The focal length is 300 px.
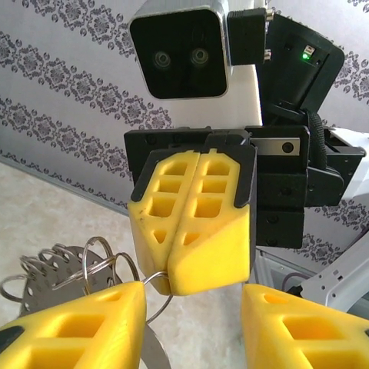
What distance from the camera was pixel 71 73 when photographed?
658 mm

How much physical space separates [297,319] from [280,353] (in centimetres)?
1.7

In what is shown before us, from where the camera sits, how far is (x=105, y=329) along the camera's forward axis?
0.212 feet

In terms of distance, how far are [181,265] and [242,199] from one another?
3.5cm

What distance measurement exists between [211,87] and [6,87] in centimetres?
69.7

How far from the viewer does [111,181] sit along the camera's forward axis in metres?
0.76

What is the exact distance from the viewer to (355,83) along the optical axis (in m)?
0.62

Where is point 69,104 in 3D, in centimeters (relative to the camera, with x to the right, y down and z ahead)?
(-25.9, -18.0, 68.8)

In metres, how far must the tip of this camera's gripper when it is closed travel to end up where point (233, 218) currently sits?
0.03

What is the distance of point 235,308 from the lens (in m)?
0.59

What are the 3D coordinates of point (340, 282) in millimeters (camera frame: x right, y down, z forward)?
(235, 148, 446)

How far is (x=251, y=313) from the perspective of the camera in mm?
79

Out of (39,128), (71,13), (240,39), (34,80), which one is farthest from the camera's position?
(39,128)

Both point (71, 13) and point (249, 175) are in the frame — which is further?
point (71, 13)

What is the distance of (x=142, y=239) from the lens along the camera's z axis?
0.12 metres

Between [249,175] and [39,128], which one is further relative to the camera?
[39,128]

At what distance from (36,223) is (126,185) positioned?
249mm

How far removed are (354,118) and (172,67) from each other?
63.7 centimetres

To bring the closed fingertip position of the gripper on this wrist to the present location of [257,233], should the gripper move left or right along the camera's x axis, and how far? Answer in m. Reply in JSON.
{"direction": "right", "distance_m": 0.039}

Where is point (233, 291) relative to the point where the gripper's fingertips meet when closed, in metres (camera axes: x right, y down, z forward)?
(0.102, 0.192, 0.548)

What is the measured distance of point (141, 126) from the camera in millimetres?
697

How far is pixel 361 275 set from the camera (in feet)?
1.41

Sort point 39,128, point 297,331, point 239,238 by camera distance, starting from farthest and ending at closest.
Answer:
point 39,128, point 239,238, point 297,331

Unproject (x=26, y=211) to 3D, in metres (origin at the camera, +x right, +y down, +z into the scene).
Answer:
(-0.301, 0.052, 0.579)

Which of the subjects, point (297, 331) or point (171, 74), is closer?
point (297, 331)

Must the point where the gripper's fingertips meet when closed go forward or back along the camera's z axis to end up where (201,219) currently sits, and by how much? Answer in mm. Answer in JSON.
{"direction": "forward", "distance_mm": 20}

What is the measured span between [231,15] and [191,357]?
0.49 meters
